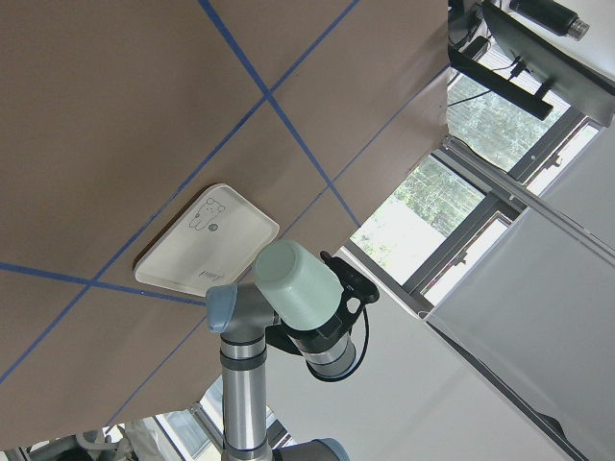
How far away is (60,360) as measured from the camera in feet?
2.51

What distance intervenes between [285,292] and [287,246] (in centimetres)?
4.8

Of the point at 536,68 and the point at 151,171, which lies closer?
the point at 151,171

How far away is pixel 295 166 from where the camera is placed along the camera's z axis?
88.1cm

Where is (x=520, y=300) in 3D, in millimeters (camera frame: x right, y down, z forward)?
(1086, 346, 2277)

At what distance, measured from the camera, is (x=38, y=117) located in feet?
1.50

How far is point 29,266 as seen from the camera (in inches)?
22.87

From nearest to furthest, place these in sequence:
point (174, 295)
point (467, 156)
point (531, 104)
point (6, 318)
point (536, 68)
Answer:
point (6, 318) < point (174, 295) < point (536, 68) < point (531, 104) < point (467, 156)

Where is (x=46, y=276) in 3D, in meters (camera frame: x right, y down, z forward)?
(-0.359, 0.060, 0.613)

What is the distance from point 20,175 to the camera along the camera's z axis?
48.5 centimetres

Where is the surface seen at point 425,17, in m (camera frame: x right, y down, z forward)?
(0.221, -0.404, 0.838)

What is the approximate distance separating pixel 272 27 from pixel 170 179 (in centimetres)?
25.6

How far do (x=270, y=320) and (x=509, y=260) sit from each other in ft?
6.56

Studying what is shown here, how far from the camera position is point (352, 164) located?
41.42 inches

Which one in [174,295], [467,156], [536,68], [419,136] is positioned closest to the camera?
[174,295]

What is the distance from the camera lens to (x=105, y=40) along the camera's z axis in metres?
0.45

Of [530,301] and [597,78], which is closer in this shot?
[597,78]

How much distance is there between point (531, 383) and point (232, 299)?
6.757ft

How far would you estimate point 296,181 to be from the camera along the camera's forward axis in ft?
3.02

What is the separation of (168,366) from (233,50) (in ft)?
2.64

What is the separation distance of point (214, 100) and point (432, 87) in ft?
2.14

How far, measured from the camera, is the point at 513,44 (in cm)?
96.9

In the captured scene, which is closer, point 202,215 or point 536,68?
point 202,215
